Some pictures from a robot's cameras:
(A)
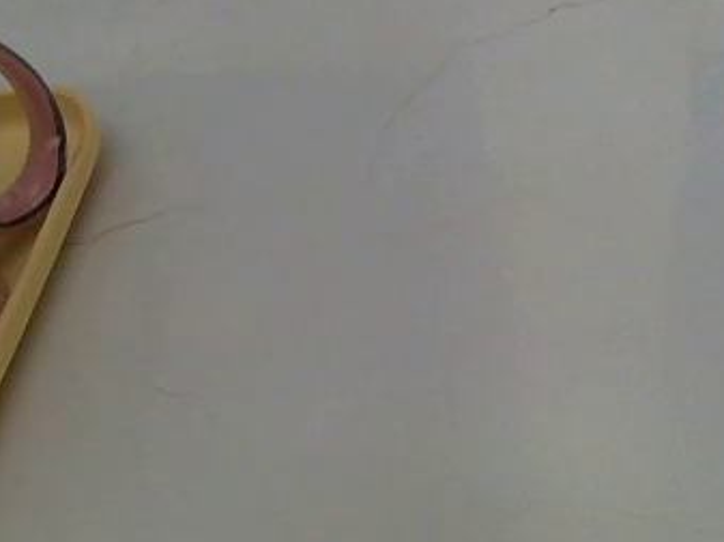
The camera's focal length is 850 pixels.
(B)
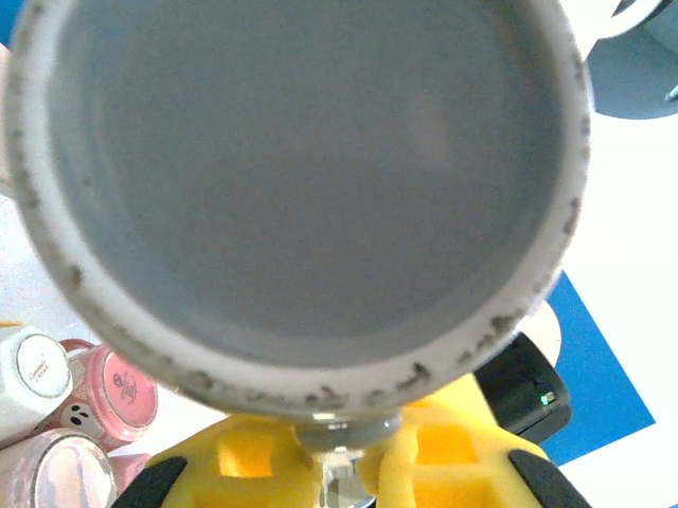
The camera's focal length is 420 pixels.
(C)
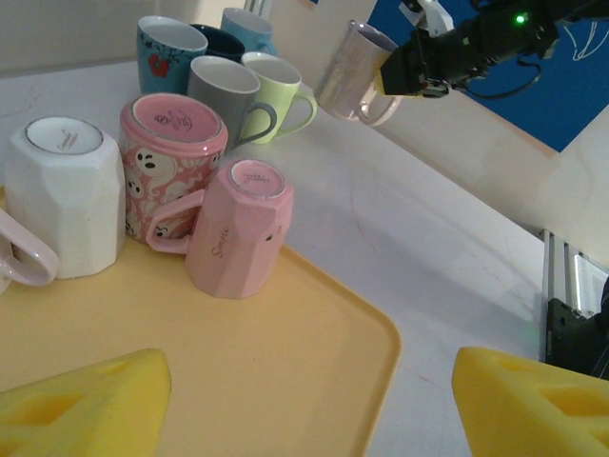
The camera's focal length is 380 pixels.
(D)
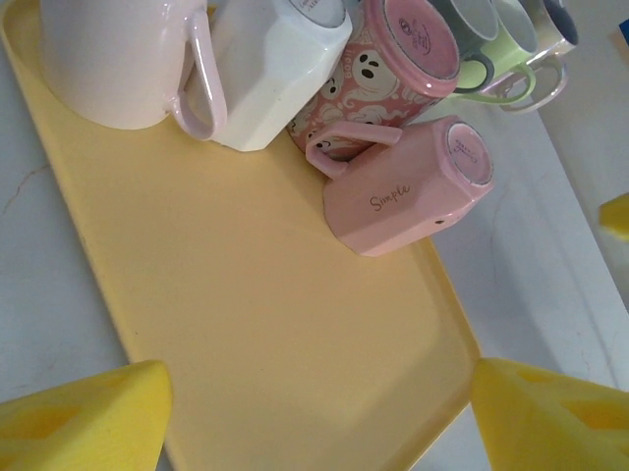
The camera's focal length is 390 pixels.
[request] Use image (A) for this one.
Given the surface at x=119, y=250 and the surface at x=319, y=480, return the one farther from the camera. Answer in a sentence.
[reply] The more distant is the surface at x=119, y=250.
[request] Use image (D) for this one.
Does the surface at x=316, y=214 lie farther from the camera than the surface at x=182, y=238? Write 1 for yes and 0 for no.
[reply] 1
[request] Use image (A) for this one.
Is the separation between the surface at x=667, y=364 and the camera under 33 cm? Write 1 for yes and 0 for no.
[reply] 1
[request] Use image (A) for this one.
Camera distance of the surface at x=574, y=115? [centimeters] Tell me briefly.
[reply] 25.0 cm.
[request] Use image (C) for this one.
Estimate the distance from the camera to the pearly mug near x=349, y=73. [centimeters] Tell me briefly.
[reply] 49.7 cm from the camera.
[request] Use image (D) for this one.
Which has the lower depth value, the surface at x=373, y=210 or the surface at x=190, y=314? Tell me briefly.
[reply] Should be the surface at x=190, y=314.
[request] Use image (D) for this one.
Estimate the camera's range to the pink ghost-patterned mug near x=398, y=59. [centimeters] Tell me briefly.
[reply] 23.5 cm, roughly.
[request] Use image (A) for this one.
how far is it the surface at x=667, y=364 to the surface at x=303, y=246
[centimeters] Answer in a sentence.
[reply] That's roughly 10.2 cm.
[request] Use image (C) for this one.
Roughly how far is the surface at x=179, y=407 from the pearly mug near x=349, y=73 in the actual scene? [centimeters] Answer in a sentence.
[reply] It comes to 43.2 cm.
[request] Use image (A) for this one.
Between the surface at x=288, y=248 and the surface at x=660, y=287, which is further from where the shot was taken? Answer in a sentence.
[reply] The surface at x=288, y=248 is farther.
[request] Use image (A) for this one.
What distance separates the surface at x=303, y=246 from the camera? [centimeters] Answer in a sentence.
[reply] It's roughly 23.6 cm from the lens.
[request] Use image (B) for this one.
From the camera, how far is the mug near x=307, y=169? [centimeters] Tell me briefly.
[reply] Around 6.3 cm.
